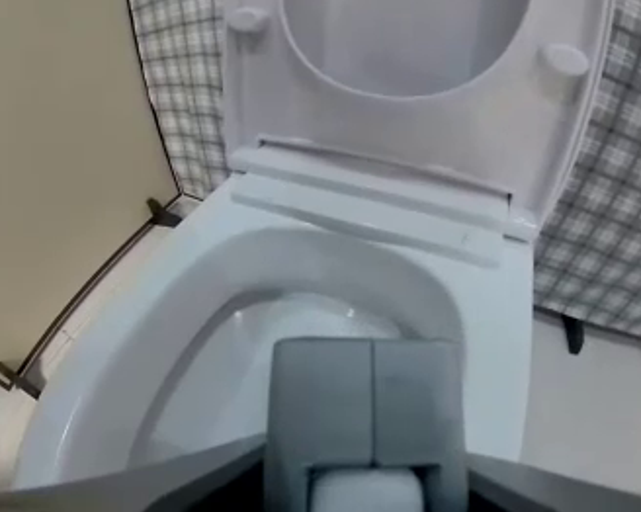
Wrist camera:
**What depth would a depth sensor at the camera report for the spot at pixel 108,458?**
I'd say 182 mm.

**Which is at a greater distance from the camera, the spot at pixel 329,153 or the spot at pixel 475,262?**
That's the spot at pixel 329,153.

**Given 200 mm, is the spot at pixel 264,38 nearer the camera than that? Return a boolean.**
False

